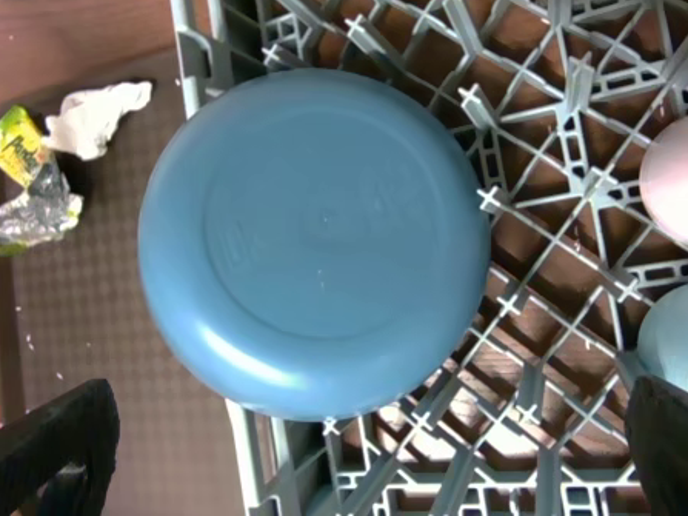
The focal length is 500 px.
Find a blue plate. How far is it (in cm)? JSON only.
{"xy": [313, 233], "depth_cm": 24.8}
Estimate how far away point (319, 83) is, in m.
0.26
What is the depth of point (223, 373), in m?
0.24
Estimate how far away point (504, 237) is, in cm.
32.9
